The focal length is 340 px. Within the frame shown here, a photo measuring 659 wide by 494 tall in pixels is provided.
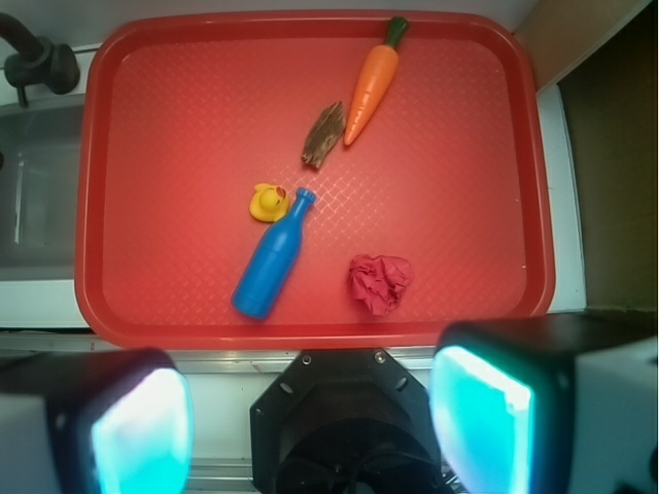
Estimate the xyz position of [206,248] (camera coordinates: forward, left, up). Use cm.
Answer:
(29.3, 9.2, 0.3)

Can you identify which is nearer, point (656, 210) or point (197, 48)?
point (656, 210)

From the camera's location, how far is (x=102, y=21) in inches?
11.51

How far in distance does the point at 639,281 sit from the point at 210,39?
1.397 feet

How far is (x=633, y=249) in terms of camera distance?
0.251 metres

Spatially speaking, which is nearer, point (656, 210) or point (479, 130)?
point (656, 210)

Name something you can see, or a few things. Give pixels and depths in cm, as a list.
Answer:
- crumpled dark crimson paper ball [379,282]: 25.3 cm
- small yellow rubber duck [268,202]: 27.3 cm
- orange toy carrot [371,80]: 29.3 cm
- blue plastic bottle [273,257]: 26.6 cm
- large bright red plastic tray [113,154]: 29.7 cm
- brown bark-like scrap [323,134]: 28.9 cm

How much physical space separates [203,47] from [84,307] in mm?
255

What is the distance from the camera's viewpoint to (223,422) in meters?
0.284

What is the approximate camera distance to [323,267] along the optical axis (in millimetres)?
294

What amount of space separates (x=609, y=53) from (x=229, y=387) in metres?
0.427

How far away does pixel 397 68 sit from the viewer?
30.9 cm

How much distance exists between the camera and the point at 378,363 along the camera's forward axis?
27.2cm

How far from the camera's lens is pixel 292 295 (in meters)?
0.291

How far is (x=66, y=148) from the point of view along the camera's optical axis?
0.987ft

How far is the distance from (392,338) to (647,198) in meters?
0.227

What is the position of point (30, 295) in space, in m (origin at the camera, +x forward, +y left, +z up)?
(0.289, 0.256, -0.040)
